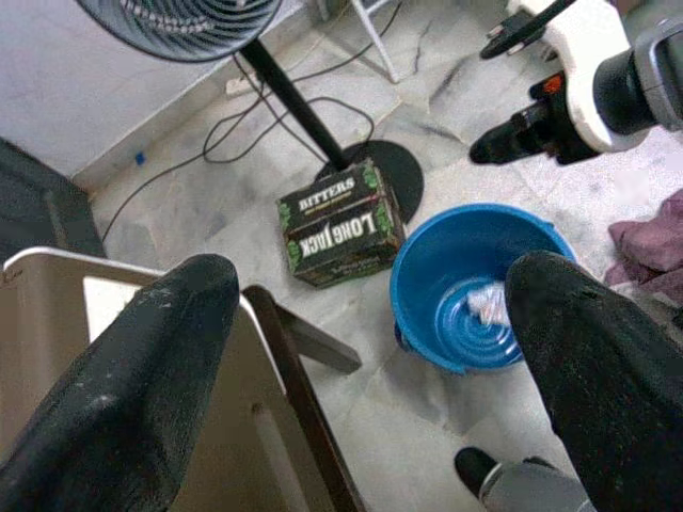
1. Which one is closer up, the spot at (655,113) or the small pale crumpled scrap near (490,304)?
A) the small pale crumpled scrap near (490,304)
B) the spot at (655,113)
B)
2. Check: the spot at (266,226) nearer than 200 cm to camera?
A) Yes
B) No
A)
3. Tell me the distance from the viewpoint to the spot at (431,442).
A) 79 cm
B) 40 cm
C) 20 cm
A)
4. Of the spot at (379,66) and the spot at (223,264), which sits deeper in the scene?
A) the spot at (223,264)
B) the spot at (379,66)
B)
